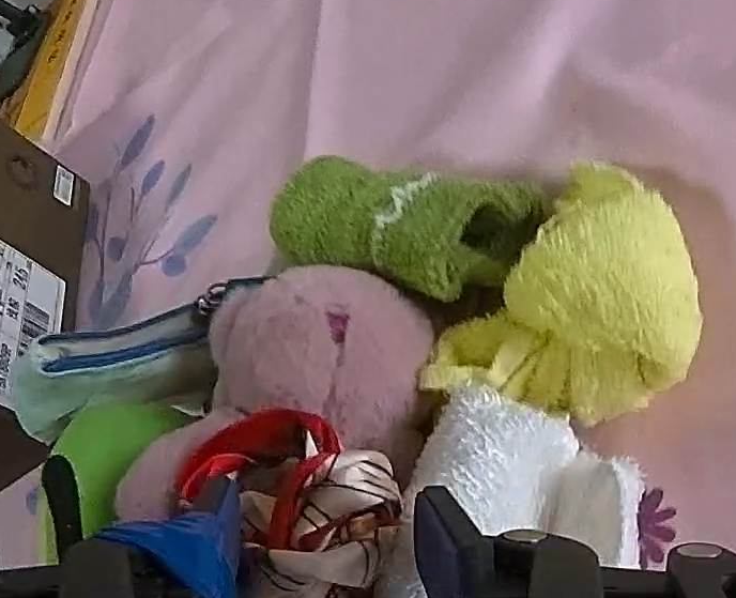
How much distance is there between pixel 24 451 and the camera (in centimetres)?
37.6

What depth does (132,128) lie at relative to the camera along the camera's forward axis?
19.37 inches

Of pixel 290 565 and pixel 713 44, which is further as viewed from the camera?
pixel 713 44

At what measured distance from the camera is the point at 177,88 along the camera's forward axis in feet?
1.577

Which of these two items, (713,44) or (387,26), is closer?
(713,44)

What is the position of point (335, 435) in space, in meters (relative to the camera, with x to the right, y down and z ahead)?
(-0.009, 0.036, 0.210)

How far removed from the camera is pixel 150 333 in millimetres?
275

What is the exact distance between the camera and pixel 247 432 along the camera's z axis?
0.659 ft

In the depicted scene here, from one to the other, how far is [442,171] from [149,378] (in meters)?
0.130

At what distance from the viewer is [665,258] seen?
0.186 meters

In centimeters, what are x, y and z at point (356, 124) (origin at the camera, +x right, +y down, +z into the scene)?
(-0.5, -7.6, 34.3)

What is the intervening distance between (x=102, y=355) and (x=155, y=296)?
0.361ft

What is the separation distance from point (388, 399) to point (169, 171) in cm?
26.2

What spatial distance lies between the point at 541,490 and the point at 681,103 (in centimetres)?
13.3

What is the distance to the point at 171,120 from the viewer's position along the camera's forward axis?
463mm

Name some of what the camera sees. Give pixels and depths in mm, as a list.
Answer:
- green rolled towel (393, 223): 236 mm
- red patterned cloth (326, 501): 188 mm
- yellow plush (607, 292): 191 mm
- white towel (500, 463): 197 mm
- pink plush bear (326, 345): 222 mm

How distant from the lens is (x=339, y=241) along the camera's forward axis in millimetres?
246
